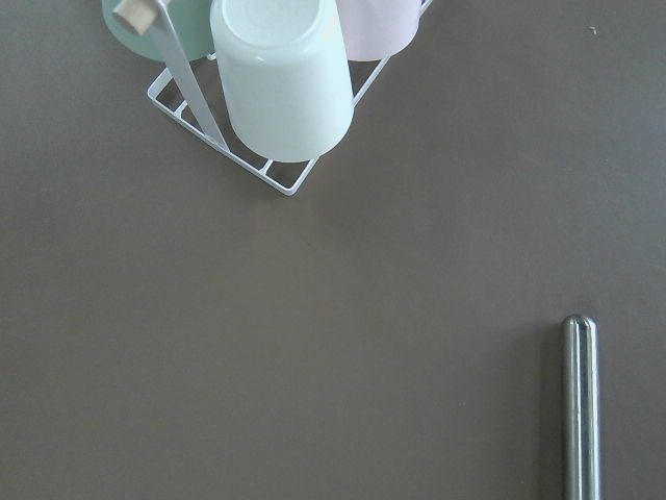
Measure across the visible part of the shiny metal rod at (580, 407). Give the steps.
True size ≈ 2.3 cm
Edge pixels: (564, 408), (598, 407)
Size in the image = √((598 − 564)² + (408 − 407)²) = 34 px
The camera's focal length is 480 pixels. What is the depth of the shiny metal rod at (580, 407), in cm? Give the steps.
Distance from the camera = focal length × true size ÷ size in the image = 480 × 2.3 ÷ 34 = 32.5 cm
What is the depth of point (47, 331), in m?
0.35
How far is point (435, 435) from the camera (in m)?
0.35
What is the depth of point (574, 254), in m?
0.37
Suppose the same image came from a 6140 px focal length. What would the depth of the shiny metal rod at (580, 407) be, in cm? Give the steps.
Distance from the camera = focal length × true size ÷ size in the image = 6140 × 2.3 ÷ 34 = 415.4 cm
